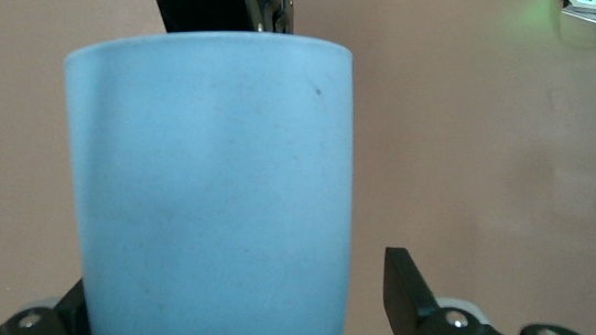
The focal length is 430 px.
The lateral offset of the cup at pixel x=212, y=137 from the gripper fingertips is 0.5 cm to the left.
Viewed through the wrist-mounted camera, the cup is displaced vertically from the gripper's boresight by 6.3 cm up.
